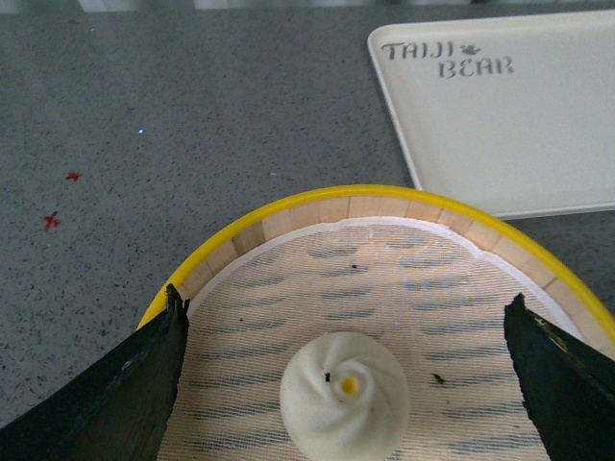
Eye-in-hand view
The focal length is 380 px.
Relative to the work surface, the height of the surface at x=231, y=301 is 3.1 cm.
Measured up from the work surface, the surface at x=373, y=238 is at 3.4 cm.
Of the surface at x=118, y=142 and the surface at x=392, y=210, the surface at x=118, y=142 is lower.
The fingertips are 12.8 cm off the work surface.
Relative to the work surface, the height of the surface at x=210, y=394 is 2.9 cm.
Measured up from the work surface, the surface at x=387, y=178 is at 0.0 cm.
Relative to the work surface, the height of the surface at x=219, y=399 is 2.8 cm.
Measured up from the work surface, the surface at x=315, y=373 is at 5.7 cm.
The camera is 22.3 cm above the work surface.
